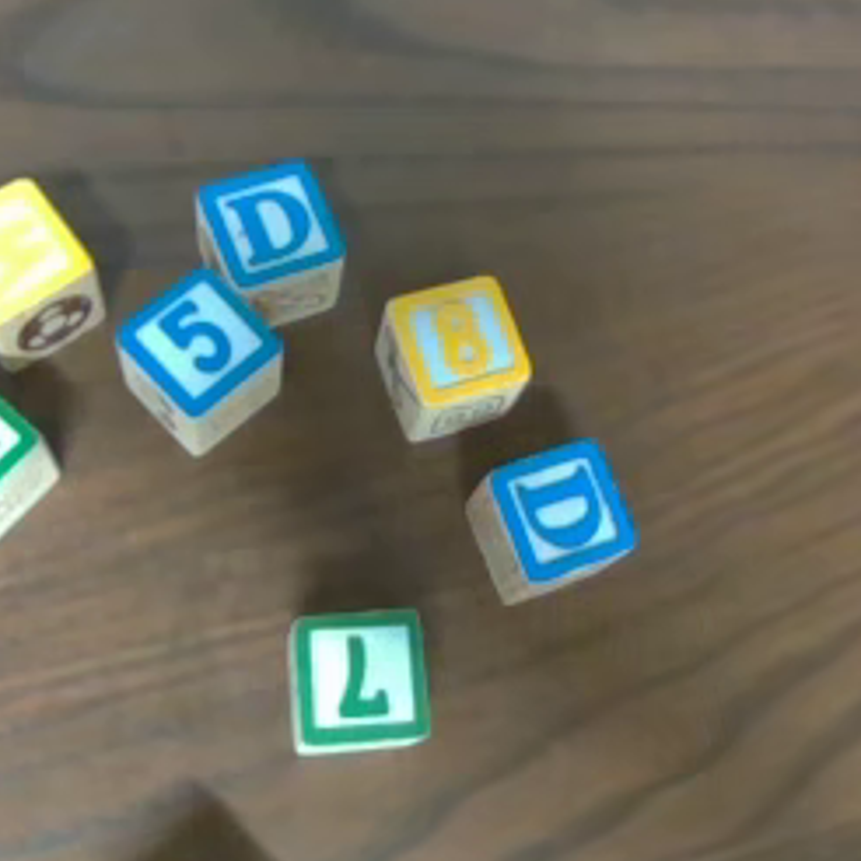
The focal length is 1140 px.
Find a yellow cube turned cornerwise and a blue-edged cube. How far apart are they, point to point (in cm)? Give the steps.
Yellow cube turned cornerwise: at (453, 355), depth ≈ 29.0 cm
Blue-edged cube: at (554, 526), depth ≈ 28.3 cm
Gap in the image plane ≈ 5.0 cm
Depth gap = 29.0 - 28.3 = 0.7 cm
Total distance = sqrt(gap in the image plane^2 + depth gap^2) = sqrt(5.0^2 + 0.7^2) = 5.0 cm
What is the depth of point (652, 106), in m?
0.361
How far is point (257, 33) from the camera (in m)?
0.339
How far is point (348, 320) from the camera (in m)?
0.320
